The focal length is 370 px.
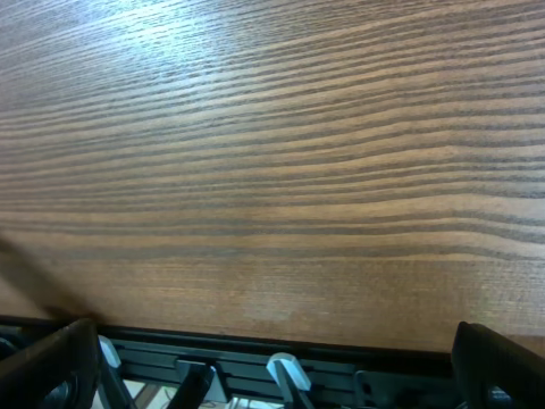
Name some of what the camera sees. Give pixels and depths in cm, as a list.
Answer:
- black rail (329,370): 29.4 cm

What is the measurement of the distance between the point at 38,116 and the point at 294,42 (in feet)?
0.736

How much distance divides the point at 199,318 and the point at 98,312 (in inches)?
5.04

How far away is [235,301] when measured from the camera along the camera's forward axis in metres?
0.320

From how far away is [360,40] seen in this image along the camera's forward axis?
0.201 meters

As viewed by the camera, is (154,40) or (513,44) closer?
(513,44)

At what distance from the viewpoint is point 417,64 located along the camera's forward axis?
0.196 m

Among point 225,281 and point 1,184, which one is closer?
point 225,281

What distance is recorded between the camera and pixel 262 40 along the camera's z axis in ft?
0.716

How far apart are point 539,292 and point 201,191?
0.784 feet

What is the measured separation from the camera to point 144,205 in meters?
0.306

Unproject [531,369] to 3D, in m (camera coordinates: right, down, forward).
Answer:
(0.048, 0.031, 0.066)

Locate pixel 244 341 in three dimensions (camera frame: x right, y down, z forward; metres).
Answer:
(-0.025, 0.123, 0.332)

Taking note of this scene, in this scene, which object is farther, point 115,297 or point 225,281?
point 115,297

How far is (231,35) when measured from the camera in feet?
0.733

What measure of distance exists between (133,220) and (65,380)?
251 millimetres

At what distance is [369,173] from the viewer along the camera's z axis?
0.756ft

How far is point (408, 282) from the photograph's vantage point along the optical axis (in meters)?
0.255
